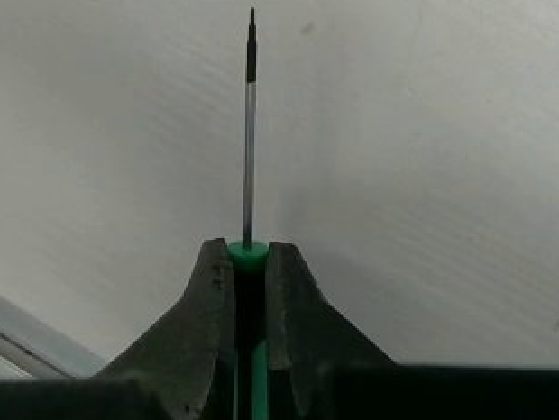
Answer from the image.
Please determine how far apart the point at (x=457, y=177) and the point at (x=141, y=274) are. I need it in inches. 3 in
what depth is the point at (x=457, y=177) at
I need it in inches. 7 in
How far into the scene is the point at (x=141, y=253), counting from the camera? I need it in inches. 8 in
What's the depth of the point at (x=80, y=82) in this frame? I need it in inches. 7 in
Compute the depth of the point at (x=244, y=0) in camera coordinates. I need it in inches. 7 in
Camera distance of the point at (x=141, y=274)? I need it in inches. 8 in
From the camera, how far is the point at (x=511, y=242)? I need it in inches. 7 in
